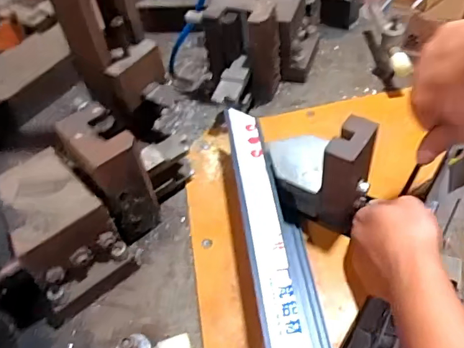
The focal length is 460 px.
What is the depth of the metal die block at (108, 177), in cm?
48.5
